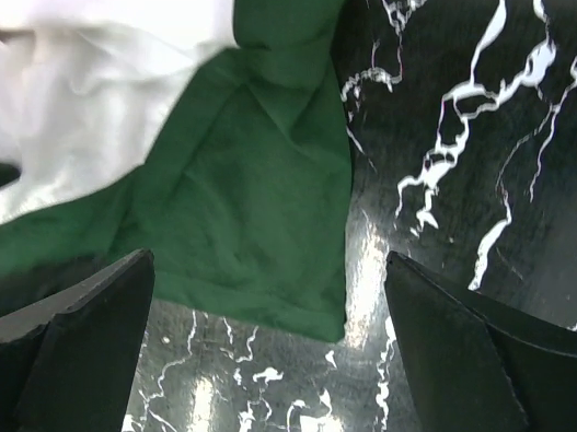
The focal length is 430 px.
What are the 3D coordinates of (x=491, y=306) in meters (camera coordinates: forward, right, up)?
(0.098, 0.045, -0.020)

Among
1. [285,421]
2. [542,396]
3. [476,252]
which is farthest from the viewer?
[285,421]

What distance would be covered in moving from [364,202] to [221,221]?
0.302ft

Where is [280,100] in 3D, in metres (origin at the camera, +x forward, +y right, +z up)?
(0.247, -0.005, 0.067)

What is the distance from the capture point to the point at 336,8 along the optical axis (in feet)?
0.739

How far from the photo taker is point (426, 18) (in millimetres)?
218

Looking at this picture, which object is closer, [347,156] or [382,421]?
[347,156]

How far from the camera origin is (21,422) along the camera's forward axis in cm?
7.2

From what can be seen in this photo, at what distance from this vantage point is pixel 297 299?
28.3cm

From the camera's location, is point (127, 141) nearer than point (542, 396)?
No

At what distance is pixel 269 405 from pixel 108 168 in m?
0.202

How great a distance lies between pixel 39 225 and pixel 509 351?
29.3 cm

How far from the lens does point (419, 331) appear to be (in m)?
0.118

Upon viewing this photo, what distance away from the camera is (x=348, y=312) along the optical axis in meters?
0.278

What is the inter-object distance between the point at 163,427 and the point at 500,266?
11.18 inches

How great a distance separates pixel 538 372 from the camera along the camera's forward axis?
0.067 metres

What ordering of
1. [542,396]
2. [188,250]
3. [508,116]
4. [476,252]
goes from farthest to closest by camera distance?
[188,250] > [476,252] > [508,116] > [542,396]

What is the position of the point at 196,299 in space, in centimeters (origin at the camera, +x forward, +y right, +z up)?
(30.2, -6.5, -5.9)

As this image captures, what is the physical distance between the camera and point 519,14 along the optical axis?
0.209m

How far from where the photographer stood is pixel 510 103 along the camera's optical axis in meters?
0.221

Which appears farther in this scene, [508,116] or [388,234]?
[388,234]

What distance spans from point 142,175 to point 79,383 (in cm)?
20.2

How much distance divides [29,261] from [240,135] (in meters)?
0.177
